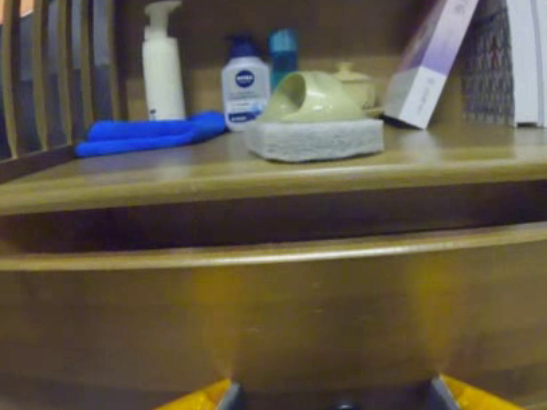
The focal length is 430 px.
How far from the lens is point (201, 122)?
0.53m

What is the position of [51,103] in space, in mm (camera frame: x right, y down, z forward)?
(-239, -122, 403)

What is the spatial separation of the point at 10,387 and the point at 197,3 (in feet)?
1.81

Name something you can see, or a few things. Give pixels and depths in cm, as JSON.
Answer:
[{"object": "pale green cup", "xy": [310, 99], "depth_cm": 24.9}, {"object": "white pump bottle", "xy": [161, 62], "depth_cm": 48.5}, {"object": "wooden countertop", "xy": [535, 157], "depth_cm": 21.0}, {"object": "wooden drawer", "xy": [321, 316], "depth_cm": 13.4}, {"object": "blue cloth", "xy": [149, 133], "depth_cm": 43.6}]

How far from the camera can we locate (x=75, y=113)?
456mm

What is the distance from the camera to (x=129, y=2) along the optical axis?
0.53m

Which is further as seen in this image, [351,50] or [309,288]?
[351,50]

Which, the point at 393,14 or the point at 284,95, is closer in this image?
the point at 284,95

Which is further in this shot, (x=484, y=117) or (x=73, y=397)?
(x=484, y=117)

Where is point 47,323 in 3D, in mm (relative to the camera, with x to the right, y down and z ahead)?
(-91, 52, 147)

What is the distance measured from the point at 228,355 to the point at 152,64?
0.45m

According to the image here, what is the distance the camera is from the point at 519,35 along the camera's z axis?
0.34 meters

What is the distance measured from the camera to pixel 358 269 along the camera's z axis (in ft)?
0.42

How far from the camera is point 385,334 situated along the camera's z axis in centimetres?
13.4

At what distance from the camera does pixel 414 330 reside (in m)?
0.13

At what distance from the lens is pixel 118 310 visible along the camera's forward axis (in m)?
0.14

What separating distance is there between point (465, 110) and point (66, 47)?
490 mm

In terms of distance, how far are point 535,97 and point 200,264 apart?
38.4 cm
